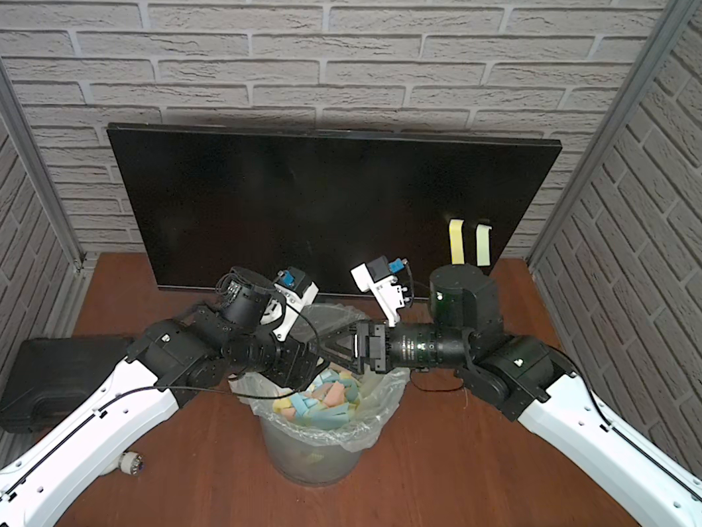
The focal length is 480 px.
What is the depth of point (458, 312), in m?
0.53
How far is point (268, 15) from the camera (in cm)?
82.5
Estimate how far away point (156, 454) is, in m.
0.90
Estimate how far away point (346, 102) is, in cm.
94.9
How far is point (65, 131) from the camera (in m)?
1.00
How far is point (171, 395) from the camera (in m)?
0.47
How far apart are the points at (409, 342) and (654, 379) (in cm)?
59.7
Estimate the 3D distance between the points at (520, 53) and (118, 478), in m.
1.07
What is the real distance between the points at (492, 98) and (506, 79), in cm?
4.1
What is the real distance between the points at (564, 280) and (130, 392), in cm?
108.0
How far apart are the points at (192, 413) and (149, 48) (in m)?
0.69
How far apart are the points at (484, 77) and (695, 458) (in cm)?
75.0
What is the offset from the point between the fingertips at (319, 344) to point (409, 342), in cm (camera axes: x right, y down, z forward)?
10.4, -0.9, -7.4
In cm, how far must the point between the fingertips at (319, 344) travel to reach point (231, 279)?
18.4
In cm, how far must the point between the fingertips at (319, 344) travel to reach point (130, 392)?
27.7
